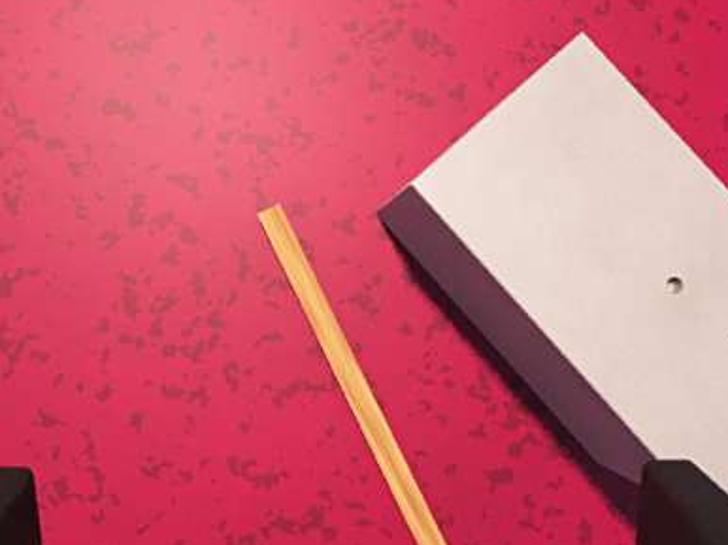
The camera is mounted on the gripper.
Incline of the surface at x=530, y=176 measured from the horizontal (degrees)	0
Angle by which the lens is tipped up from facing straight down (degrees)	8
